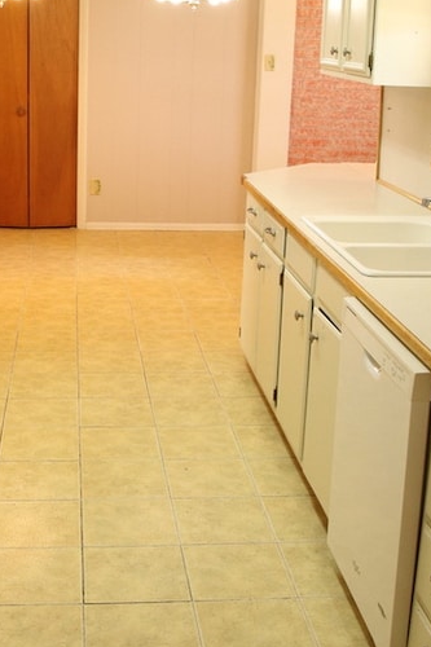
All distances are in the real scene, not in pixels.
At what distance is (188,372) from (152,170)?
130 inches

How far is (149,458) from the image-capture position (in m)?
3.76

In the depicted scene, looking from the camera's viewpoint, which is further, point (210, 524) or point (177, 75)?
point (177, 75)

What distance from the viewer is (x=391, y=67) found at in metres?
3.73

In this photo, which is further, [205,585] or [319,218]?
[319,218]

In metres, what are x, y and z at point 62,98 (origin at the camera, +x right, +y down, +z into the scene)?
(-1.19, -1.75, 7.39)

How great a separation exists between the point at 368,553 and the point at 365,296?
671mm

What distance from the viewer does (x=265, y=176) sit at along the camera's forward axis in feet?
15.7

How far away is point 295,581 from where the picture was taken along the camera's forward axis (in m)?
2.98

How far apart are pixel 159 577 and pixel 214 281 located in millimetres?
3525

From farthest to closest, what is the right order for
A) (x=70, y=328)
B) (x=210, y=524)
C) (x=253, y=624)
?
(x=70, y=328), (x=210, y=524), (x=253, y=624)

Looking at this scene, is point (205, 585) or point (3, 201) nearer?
point (205, 585)

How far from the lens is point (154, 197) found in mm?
7715

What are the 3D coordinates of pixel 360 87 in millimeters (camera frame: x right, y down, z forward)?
(1145, -1869, 7620)

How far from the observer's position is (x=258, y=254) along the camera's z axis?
4327mm

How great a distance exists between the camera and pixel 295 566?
10.1ft

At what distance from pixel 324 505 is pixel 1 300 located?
10.2 ft

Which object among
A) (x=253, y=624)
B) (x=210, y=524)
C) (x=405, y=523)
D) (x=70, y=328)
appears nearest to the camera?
(x=405, y=523)

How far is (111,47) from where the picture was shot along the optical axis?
7.30 m

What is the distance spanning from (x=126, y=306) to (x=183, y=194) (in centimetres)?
220

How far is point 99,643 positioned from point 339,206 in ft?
6.87

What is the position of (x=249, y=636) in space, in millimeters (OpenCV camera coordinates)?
(89, 844, 2698)

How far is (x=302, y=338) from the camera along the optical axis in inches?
137
